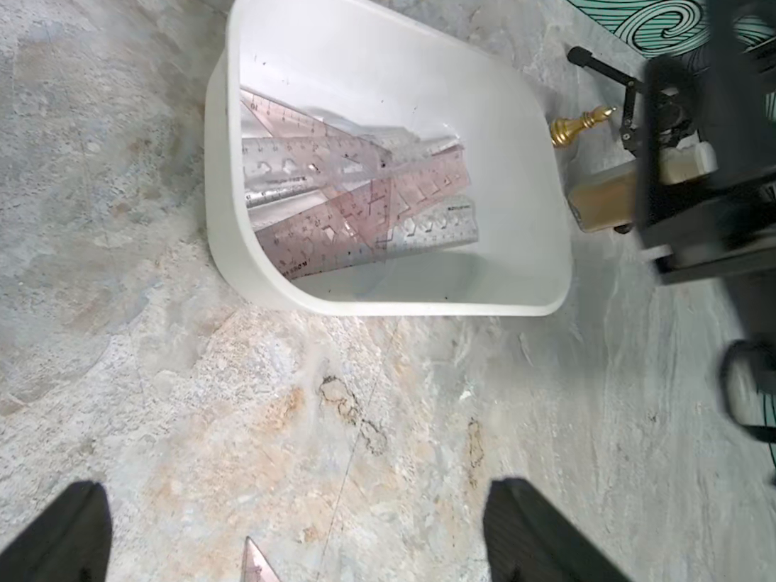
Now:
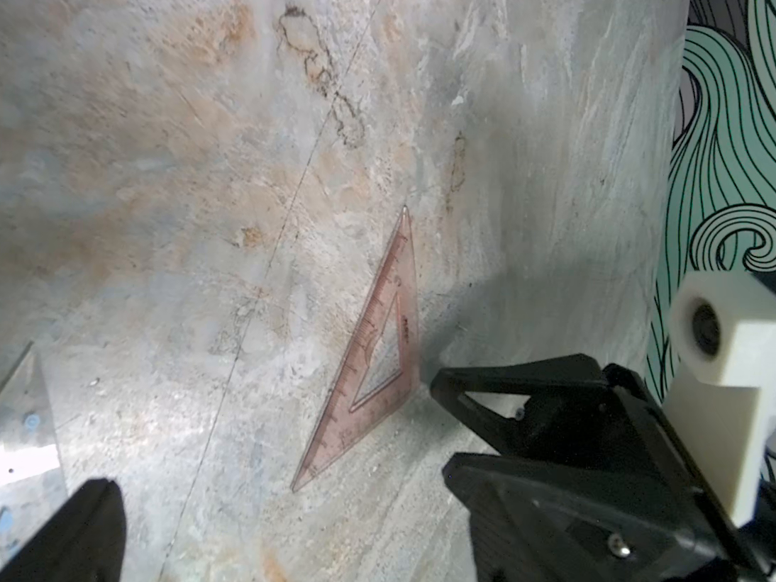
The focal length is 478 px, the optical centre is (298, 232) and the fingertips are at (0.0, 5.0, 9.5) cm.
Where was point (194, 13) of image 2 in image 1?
[269, 402]
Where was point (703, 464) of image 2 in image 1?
out of view
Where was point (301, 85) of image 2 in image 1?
[337, 422]
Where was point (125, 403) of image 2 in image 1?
out of view
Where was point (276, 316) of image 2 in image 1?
out of view
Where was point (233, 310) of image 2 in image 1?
out of view
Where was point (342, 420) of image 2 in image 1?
out of view
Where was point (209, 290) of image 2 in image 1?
[283, 577]
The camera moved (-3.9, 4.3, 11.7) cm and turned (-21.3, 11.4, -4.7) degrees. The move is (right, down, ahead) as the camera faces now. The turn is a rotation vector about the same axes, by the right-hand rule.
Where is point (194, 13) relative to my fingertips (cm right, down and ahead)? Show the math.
Same point in image 1: (269, 402)
Lens distortion: small, but non-square pixels can throw off triangulation
Estimated depth ≈ 13.6 cm
Right of the camera ≈ -3.0 cm
Down from the camera ≈ -5.9 cm
Offset = (right, down, depth) − fingertips = (-3.0, -5.9, 13.6) − (0.0, 5.0, 9.5) = (-3.0, -10.9, 4.1) cm
Would the fingertips close on that exact spot? no
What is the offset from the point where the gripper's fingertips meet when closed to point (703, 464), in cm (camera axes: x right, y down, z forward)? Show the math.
Same point in image 1: out of view, so can't triangulate
Estimated depth ≈ 19.5 cm
Right of the camera ≈ 16.6 cm
Down from the camera ≈ 8.9 cm
Offset = (right, down, depth) − fingertips = (16.6, 8.9, 19.5) − (0.0, 5.0, 9.5) = (16.6, 3.9, 10.0) cm
Would the fingertips close on that exact spot? no
